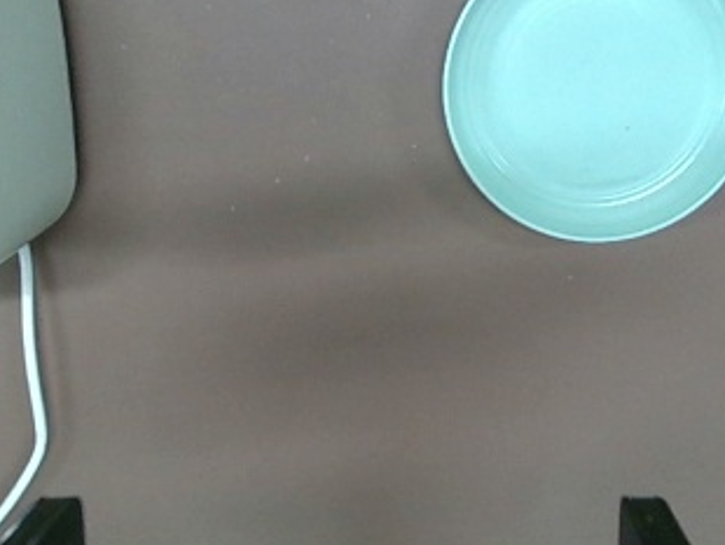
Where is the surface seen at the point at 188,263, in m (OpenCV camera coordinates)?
(-0.115, -0.008, 0.614)

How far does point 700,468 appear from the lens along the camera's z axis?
652 mm

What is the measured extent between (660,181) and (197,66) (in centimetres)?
30.7

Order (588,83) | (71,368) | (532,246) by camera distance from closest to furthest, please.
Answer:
1. (588,83)
2. (532,246)
3. (71,368)

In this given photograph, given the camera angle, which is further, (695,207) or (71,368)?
(71,368)

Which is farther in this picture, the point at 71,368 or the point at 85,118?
the point at 71,368

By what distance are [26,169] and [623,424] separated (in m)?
0.425

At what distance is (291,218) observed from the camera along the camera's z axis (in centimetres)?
60.2

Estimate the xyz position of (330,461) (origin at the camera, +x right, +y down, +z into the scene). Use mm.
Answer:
(-21, 132, 660)

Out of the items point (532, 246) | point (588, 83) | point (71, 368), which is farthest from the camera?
point (71, 368)

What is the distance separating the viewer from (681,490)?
25.90 inches

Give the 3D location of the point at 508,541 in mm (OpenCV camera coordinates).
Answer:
(107, 193, 676)

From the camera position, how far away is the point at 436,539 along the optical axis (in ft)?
2.222

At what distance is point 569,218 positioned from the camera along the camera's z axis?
0.582 metres

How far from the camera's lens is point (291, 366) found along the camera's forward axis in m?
0.636

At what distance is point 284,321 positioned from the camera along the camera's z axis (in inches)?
24.63

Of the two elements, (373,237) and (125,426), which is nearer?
(373,237)

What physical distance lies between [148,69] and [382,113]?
151mm

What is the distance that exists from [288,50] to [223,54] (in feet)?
0.136

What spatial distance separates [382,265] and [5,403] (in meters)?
0.279

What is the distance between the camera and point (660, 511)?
14.4cm

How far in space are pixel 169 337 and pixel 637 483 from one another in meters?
0.346

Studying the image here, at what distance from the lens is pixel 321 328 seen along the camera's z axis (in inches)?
24.65
